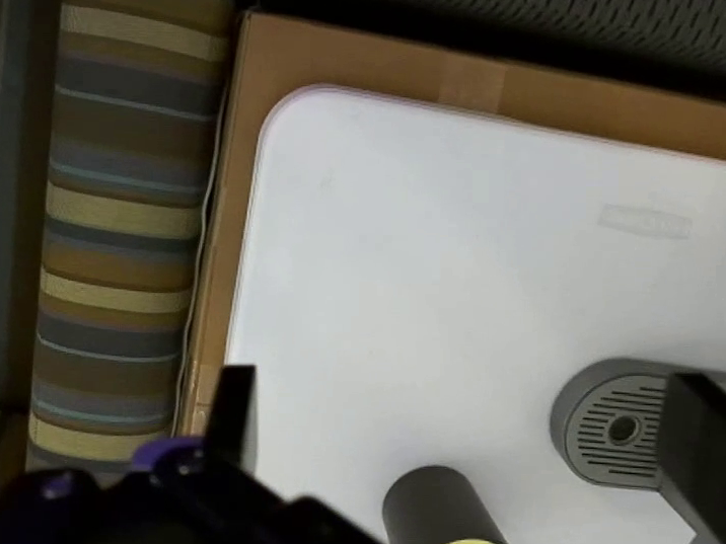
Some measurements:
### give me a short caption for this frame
A wrist camera looks down at a white surface on cardboard, with a slotted grey part and a dark cylinder on it.

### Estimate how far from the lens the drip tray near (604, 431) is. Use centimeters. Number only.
61.6

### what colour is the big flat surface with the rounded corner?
It's white.

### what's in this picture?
A flat white surface with a rounded corner sits on brown cardboard beside striped fabric, with a grey slotted piece, a dark cylinder and parts of a black gripper near the bottom.

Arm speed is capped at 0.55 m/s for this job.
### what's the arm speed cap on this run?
The arm speed cap is 0.55 m/s.

